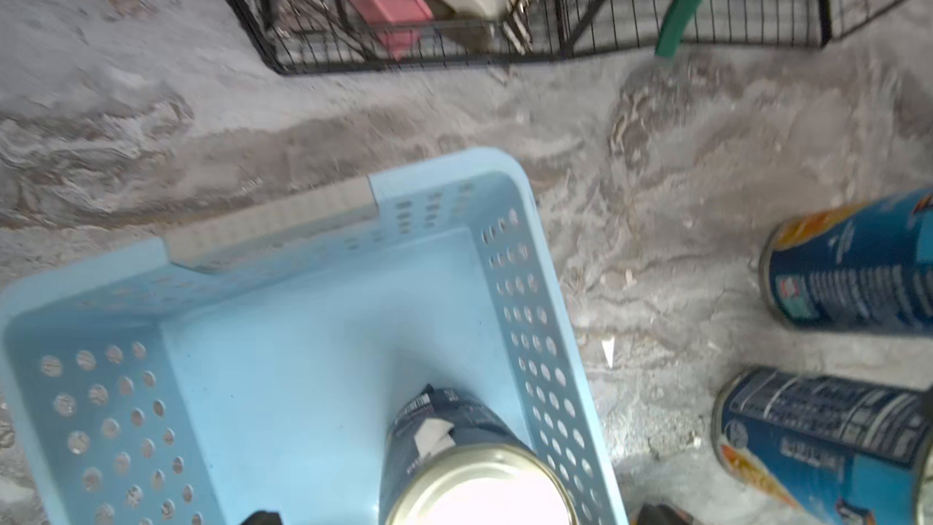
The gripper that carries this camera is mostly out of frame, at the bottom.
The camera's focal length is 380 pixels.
Could you tell me how far to the left or right the basket near (210, 364) is from the fingers? (Unit: inches)
Answer:
left: 5.6
Before approaching the can near (894, 264), how far must I move horizontally and vertically to be lined up? (Unit: inches)
Answer:
right: 9.3, up: 0.7
Distance from the jaw tips to the basket near (210, 364) along the approach axis? (Unit: inches)
Answer:
4.6
How much reach is still needed along the approach axis to get level with the can near (894, 264)? (Unit: inches)
Answer:
5.0
